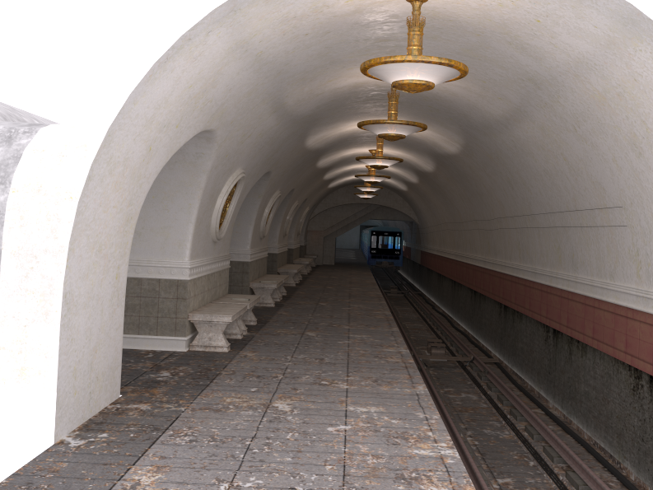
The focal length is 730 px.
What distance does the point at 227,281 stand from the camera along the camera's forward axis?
522 inches

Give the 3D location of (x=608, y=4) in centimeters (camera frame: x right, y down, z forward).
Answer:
(225, -192, 572)

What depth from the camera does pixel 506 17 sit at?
7.00 metres

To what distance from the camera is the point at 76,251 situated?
5.88 metres

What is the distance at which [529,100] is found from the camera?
30.0 feet

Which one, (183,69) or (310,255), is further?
(310,255)

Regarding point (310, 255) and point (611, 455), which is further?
point (310, 255)

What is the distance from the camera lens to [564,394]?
11605 mm

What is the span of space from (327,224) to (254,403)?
28292mm

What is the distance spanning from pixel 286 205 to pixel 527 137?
11797 mm

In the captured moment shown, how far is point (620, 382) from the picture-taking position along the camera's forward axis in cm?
924

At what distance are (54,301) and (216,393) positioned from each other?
188 cm

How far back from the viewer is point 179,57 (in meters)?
5.96

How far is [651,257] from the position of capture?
8.05 meters

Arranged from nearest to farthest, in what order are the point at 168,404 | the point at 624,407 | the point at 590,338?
the point at 168,404
the point at 624,407
the point at 590,338

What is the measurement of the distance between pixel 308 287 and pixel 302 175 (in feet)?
12.5

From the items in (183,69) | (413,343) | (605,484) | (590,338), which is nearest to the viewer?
(183,69)

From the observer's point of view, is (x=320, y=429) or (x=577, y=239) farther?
(x=577, y=239)

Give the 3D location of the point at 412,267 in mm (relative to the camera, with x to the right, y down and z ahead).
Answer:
(4819, 1245, 41043)

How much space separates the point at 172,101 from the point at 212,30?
916 millimetres

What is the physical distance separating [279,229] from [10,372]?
1483 cm

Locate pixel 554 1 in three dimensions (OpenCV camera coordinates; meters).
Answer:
(1.96, -2.10, 6.17)

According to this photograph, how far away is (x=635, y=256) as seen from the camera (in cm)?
852
